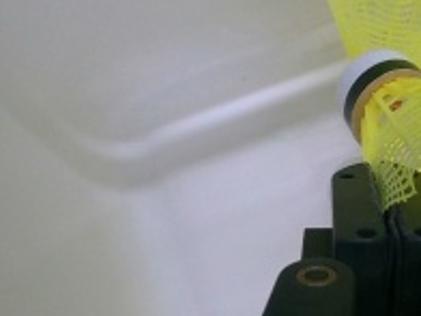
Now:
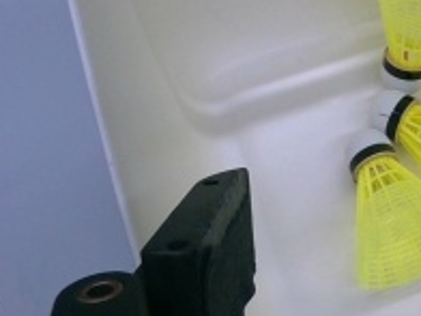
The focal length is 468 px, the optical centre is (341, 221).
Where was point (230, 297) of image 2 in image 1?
on the gripper
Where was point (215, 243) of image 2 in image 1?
on the gripper
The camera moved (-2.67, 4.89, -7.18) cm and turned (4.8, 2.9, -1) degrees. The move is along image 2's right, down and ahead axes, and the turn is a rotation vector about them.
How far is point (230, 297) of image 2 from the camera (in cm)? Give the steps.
Same point in image 1: it moves with the camera, so can't triangulate
Depth by eye ≈ 8.9 cm
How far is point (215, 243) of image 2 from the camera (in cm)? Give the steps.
Same point in image 1: it moves with the camera, so can't triangulate
Depth by eye ≈ 8.0 cm
